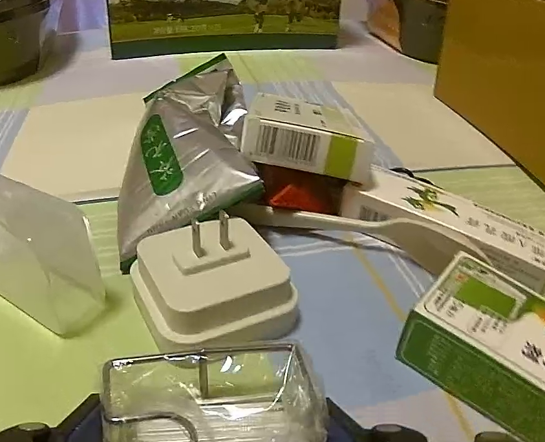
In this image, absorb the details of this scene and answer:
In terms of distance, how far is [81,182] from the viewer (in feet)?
1.004

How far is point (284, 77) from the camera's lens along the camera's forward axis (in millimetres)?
484

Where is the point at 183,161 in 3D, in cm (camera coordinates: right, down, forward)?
(-4.8, -3.3, 26.0)

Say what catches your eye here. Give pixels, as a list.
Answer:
- plastic-wrapped wire holder (214, 413)

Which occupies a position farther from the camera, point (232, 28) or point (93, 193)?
point (232, 28)

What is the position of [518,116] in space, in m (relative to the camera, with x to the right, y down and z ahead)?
(0.211, -0.094, 0.369)

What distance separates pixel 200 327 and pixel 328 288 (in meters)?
0.077

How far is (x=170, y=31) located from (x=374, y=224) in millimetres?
375

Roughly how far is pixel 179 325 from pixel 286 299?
0.048 m

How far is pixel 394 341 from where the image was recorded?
0.213 m

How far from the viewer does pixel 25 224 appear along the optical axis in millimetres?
179

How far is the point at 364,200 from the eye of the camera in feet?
0.888

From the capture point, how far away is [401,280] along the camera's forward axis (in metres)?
0.249

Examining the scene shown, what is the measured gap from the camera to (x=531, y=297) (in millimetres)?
198

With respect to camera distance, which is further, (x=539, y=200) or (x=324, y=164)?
(x=539, y=200)

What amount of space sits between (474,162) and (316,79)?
19.2 centimetres

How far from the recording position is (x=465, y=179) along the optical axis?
13.74 inches

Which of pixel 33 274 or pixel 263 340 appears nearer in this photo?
pixel 33 274
